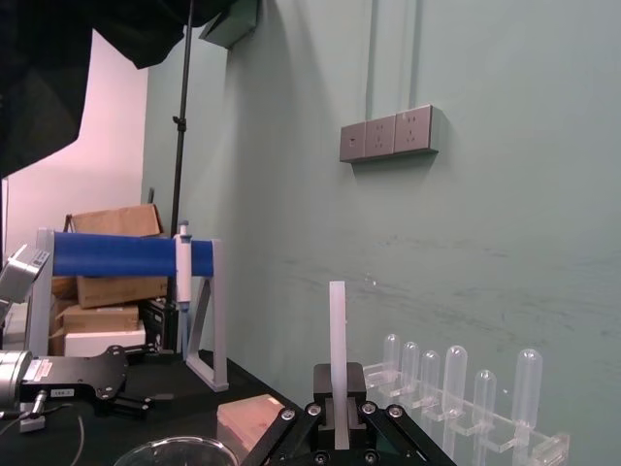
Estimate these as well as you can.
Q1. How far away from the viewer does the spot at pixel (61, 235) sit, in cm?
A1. Approx. 57.9 centimeters.

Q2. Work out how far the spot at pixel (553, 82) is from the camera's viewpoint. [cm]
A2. Approx. 61.4 centimeters.

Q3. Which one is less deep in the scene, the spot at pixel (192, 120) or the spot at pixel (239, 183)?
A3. The spot at pixel (239, 183).

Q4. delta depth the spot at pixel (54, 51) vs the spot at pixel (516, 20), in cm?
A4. Approx. 50.8 centimeters.

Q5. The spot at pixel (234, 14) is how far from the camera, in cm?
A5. Approx. 134.6 centimeters.

